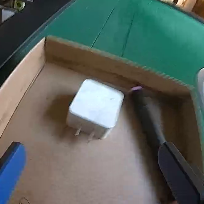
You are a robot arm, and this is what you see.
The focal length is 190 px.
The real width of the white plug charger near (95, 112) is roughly 4.8 cm.
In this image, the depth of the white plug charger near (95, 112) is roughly 17.9 cm.
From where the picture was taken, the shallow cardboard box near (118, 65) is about 23.2 cm away.
